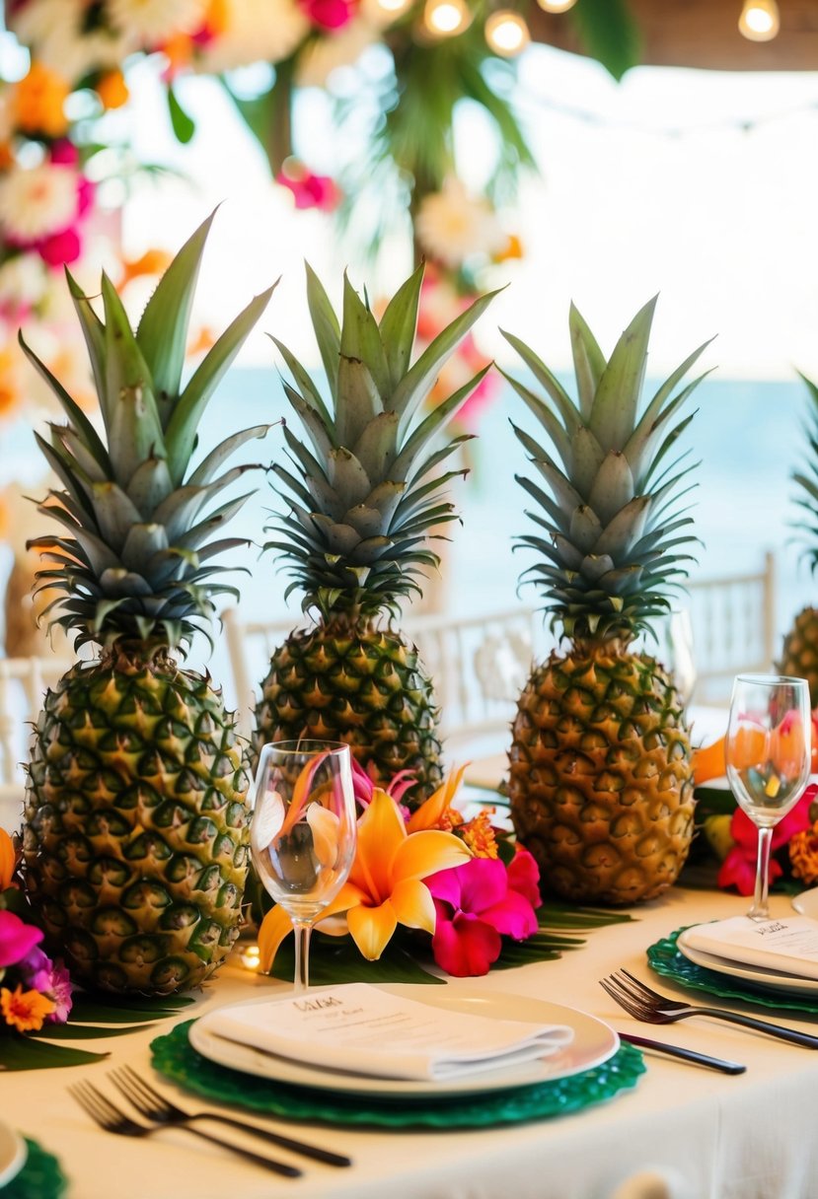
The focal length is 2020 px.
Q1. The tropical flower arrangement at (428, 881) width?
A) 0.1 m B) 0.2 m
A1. B

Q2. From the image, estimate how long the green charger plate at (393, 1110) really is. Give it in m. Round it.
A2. 0.3 m

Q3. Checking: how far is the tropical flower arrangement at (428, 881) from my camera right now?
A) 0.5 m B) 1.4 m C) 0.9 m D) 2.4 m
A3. B

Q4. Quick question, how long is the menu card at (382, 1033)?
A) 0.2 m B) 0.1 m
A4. A

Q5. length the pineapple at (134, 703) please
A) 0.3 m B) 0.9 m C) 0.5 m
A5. C

